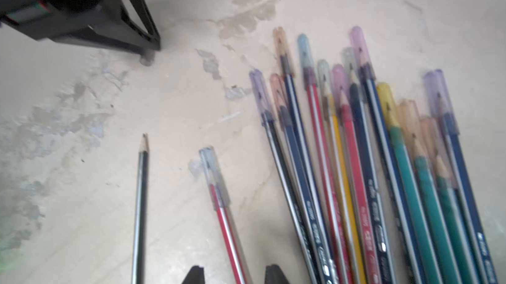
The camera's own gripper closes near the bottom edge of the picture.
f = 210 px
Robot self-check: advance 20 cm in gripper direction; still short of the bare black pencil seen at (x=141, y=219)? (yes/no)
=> no
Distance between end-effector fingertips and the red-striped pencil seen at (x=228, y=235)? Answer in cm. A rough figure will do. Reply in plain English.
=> From the end effector fingertips to the red-striped pencil seen at (x=228, y=235) it is 6 cm.
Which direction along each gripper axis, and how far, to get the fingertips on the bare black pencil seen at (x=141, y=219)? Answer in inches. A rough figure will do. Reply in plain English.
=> Measured from the fingertips in the end effector's frame, the bare black pencil seen at (x=141, y=219) lies 3 in to the left, 1 in down and 3 in forward.
